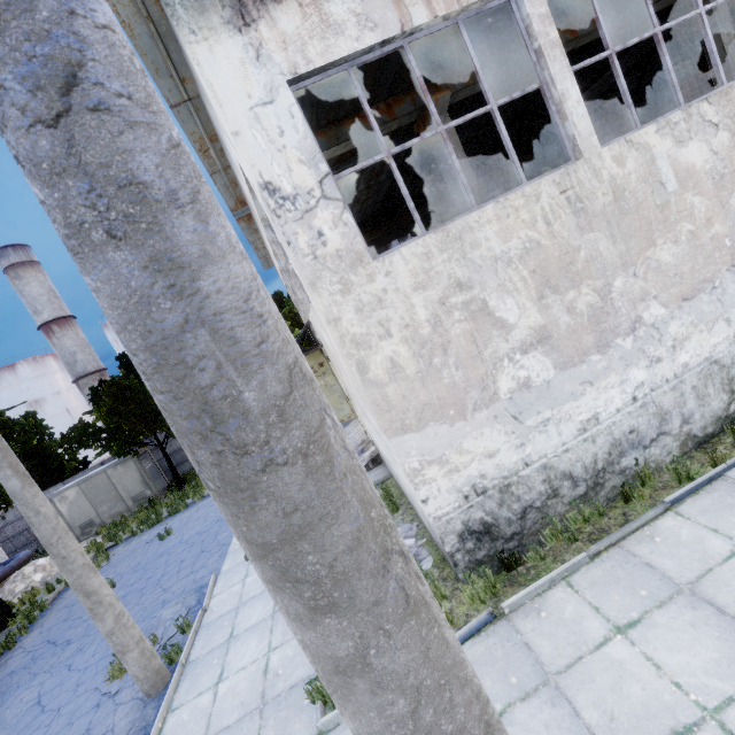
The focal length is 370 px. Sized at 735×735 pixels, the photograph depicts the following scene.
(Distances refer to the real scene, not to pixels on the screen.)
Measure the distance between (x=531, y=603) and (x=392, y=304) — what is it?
4.77 metres

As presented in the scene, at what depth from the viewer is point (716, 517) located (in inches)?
205

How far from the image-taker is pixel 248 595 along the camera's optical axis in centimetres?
888

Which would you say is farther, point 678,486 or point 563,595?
point 678,486

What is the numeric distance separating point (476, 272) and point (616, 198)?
2.67 meters

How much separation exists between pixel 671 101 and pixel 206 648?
91.0 ft

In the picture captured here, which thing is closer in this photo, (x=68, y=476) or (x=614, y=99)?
(x=614, y=99)

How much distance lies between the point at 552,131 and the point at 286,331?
3150cm

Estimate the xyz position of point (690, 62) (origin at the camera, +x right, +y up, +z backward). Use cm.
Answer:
(2052, 1936, -2333)

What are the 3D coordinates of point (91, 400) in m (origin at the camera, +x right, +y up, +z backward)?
(-15.45, -1.83, -20.56)

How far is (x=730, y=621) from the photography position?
13.2 feet

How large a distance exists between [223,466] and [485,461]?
562 cm

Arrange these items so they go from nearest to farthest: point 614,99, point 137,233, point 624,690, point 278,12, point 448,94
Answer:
point 137,233 < point 624,690 < point 278,12 < point 448,94 < point 614,99

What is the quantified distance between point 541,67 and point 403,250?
363cm

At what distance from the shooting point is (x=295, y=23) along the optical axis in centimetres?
493

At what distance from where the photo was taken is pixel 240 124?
4.91 meters

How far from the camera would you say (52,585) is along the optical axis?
16.3 meters

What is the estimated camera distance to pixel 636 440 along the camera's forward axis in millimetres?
6281

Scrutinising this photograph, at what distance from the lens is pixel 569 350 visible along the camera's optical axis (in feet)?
19.5

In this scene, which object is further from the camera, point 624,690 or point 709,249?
point 709,249

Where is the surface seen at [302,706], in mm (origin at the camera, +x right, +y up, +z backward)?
(-970, -5072, -5492)

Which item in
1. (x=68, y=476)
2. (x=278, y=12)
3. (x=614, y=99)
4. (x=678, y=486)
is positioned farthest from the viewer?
(x=68, y=476)

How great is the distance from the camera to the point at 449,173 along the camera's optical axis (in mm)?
8500
